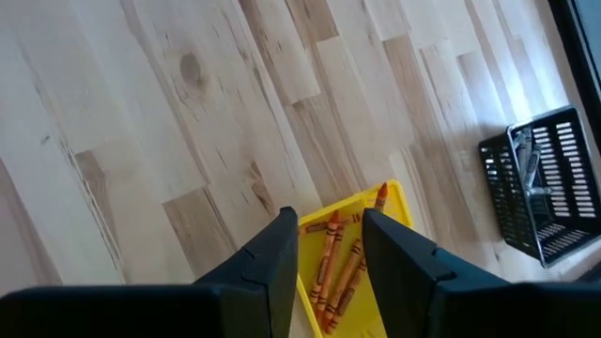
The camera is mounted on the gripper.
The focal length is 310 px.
Considering the orange crayon at pixel (x=329, y=318) and the orange-red crayon at pixel (x=334, y=222), the object closer to the gripper's fingertips is the orange-red crayon.
The yellow tray at pixel (x=360, y=324) is out of line with the gripper, and to fix that it must be moved in the image to the left.
The way the yellow tray at pixel (x=360, y=324) must go, vertically in the frame, to land at the orange-red crayon at pixel (x=334, y=222) is up.
